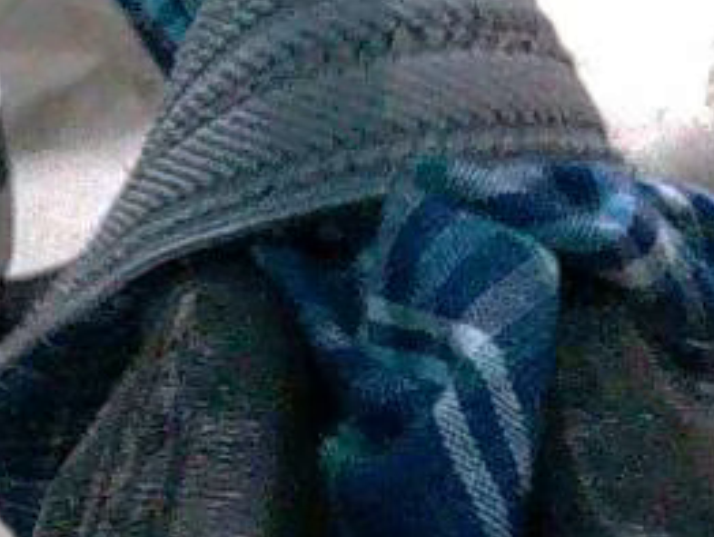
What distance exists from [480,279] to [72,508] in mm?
28

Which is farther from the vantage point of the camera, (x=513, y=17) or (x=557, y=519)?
(x=513, y=17)

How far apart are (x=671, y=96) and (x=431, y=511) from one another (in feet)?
3.19

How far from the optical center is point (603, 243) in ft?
0.27

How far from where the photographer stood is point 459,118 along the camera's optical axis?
8.1 cm

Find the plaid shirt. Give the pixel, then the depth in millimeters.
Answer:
[445,353], 66 millimeters

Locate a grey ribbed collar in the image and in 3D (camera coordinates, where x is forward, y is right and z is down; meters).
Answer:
(350,25), at (0.087, -0.001, -0.019)

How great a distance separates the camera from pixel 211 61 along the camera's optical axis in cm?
9.3

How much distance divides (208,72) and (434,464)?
0.04 metres

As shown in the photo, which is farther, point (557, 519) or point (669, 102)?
point (669, 102)

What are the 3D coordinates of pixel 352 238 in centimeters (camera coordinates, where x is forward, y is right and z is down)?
(7.9, 0.0, -0.2)

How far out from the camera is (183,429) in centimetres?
6.2

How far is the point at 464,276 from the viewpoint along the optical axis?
0.07m

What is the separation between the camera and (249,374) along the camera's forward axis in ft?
0.22

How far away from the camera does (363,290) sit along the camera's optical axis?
74 millimetres

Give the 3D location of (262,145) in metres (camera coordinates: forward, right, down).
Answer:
(0.085, -0.007, -0.009)

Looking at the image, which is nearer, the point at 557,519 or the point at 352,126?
the point at 557,519

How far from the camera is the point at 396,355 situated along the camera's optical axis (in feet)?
0.22
